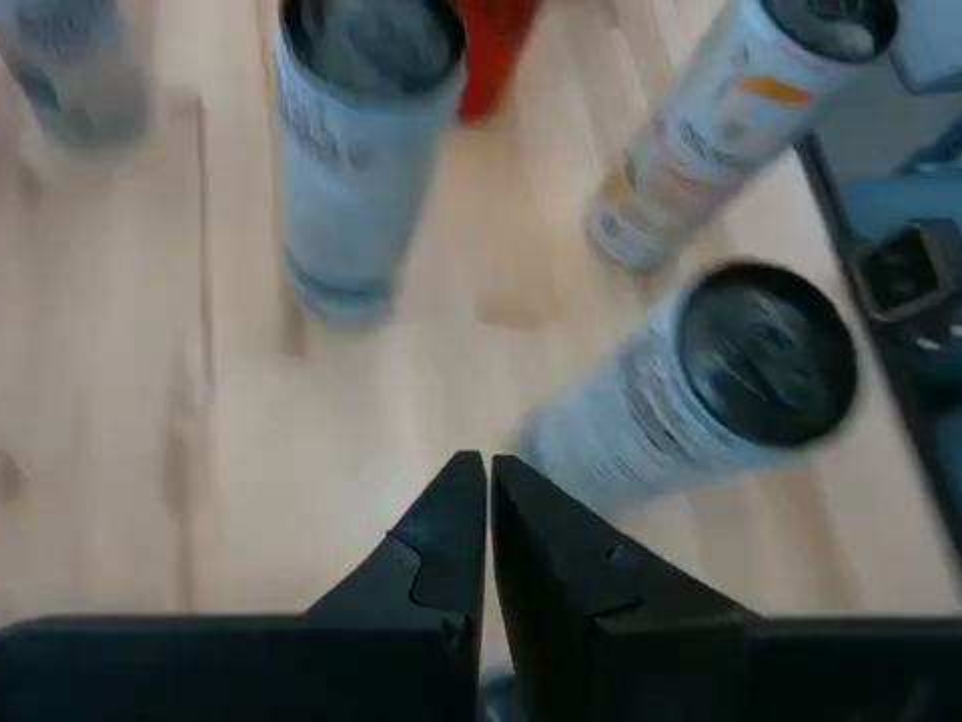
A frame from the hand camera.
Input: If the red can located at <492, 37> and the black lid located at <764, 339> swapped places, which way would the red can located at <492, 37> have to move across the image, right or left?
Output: right
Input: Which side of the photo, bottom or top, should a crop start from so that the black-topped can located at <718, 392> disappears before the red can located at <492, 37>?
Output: bottom
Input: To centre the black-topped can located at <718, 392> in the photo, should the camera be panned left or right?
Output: right
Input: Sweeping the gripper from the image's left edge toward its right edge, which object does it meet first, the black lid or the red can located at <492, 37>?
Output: the red can
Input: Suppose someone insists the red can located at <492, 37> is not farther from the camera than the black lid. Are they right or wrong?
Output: wrong
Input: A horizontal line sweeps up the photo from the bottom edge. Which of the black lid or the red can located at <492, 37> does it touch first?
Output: the black lid
